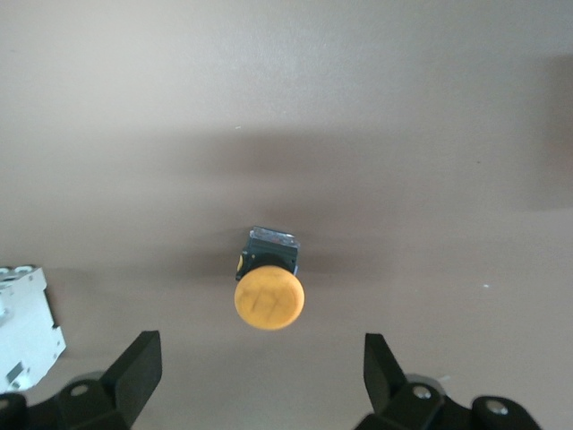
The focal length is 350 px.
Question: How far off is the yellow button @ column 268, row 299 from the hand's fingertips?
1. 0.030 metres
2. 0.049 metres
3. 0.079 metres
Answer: 1

